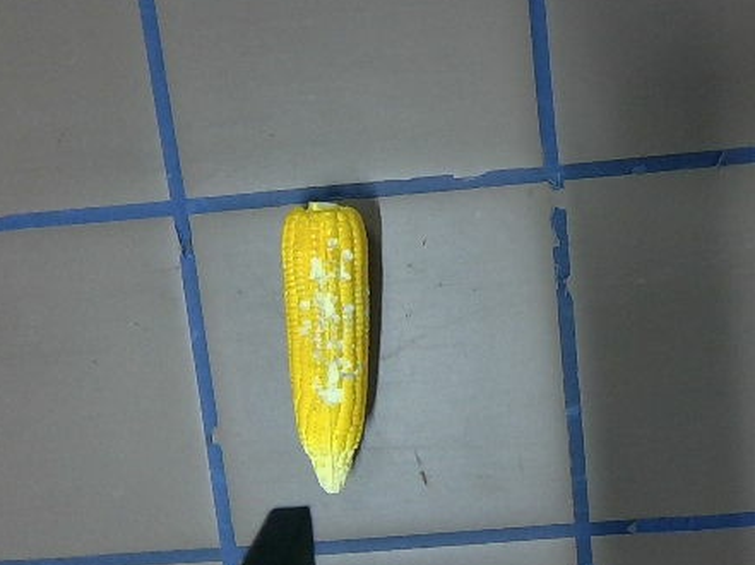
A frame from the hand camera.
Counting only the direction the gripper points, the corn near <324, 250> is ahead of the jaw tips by 30.1 centimeters.
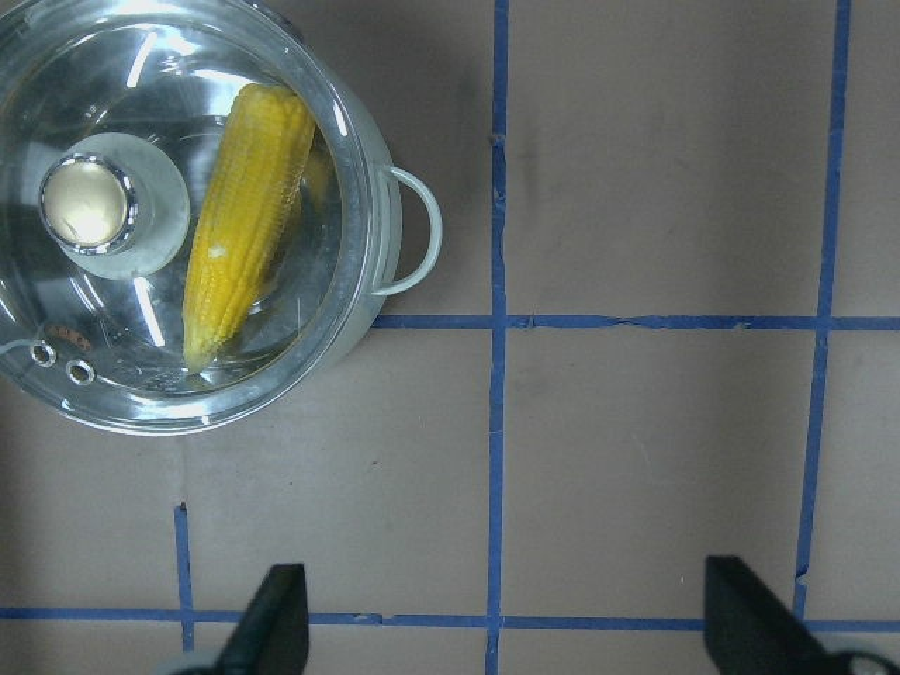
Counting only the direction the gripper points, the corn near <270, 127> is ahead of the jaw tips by 23.4 centimeters.
